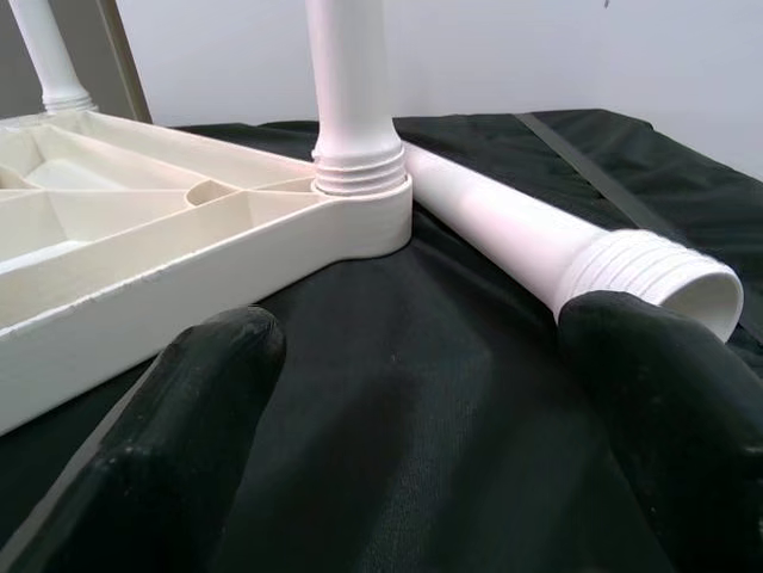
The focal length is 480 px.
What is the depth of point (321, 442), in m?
0.14
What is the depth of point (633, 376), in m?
0.07
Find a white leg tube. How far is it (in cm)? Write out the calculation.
Pixel: (563, 257)
Endpoints: (546, 303), (577, 218)
Size in the image = sqrt((577 - 546)^2 + (303 - 218)^2) = 90 px
Real size: about 3.4 cm
Distance from the camera = focal length * real size / size in the image = 480 * 3.4 / 90 = 18.1 cm
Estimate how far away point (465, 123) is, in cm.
50.6
